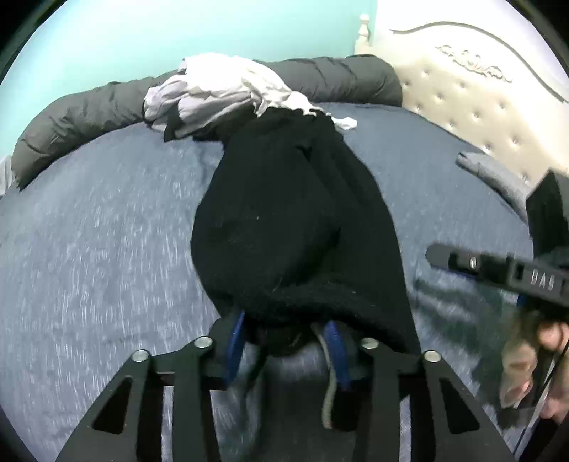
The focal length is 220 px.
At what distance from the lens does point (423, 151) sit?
489 millimetres

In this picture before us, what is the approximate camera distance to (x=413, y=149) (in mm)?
493

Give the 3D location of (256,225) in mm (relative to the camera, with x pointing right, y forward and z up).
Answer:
(-23, 170, 12)

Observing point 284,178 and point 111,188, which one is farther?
point 111,188

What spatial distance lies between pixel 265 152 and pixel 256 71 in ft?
1.120

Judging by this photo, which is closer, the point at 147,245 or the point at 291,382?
the point at 291,382

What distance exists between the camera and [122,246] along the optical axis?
0.205m

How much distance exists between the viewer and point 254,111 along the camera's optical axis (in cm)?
44.4

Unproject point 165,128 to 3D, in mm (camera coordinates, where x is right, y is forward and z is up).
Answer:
(-295, 425, 276)

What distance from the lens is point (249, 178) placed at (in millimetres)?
216

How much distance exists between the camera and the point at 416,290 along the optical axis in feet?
0.677

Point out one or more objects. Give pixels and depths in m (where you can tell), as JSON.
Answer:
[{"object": "long black garment", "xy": [285, 220], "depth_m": 0.170}, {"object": "cream tufted headboard", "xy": [462, 92]}, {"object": "grey rolled duvet", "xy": [82, 117]}, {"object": "blue bed cover", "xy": [89, 249]}]

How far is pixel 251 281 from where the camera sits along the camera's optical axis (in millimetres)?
136

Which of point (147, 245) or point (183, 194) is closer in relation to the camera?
point (147, 245)

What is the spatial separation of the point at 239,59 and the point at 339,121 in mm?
321

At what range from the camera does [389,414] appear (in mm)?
41

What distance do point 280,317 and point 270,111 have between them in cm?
39.9
